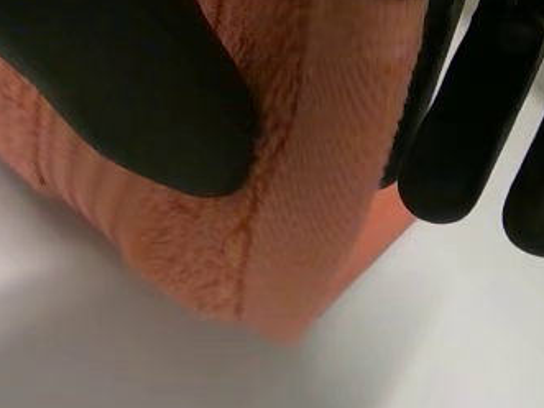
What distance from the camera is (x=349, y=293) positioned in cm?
24.3

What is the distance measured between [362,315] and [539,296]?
0.14 m

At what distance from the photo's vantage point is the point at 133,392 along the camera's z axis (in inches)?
6.65

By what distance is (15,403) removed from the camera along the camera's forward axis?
152mm

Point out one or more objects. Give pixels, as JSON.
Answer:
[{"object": "towel", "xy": [272, 162]}]

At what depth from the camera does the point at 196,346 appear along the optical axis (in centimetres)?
18.8

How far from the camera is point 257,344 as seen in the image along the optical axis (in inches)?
7.90

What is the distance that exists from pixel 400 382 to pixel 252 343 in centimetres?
6.1

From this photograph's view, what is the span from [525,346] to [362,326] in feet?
0.33

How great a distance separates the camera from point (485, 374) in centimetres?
25.5

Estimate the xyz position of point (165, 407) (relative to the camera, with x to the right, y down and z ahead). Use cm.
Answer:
(-2.8, 5.3, 17.1)

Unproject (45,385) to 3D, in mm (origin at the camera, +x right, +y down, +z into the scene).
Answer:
(-53, 43, 158)

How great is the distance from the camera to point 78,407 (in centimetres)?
15.9

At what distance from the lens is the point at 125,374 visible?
170 mm
